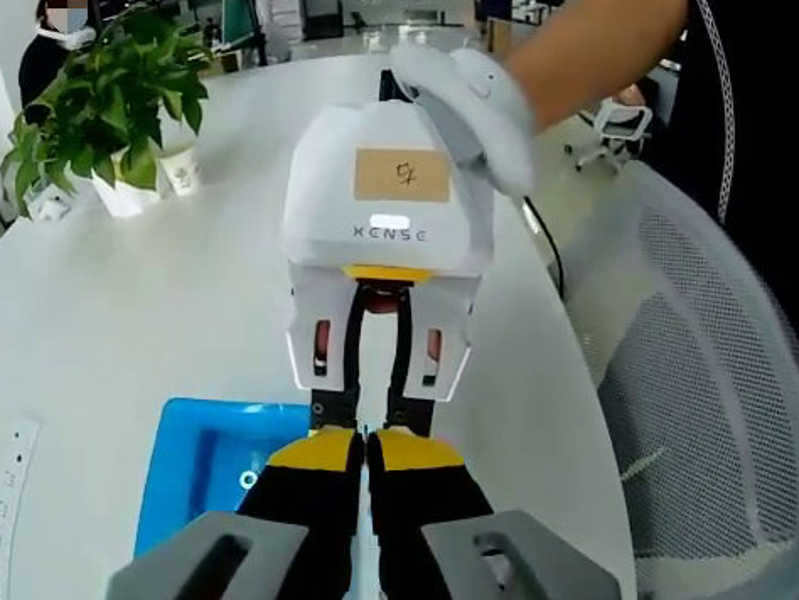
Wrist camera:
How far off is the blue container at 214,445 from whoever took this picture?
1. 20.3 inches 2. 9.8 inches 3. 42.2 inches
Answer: 2
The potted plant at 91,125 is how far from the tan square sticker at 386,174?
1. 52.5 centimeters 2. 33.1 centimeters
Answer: 1
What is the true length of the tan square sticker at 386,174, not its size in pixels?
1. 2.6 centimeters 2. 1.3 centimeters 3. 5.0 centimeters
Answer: 1
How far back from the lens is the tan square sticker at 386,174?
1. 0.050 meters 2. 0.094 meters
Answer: 2
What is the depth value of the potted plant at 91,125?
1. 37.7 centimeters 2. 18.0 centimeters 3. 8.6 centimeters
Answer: 1
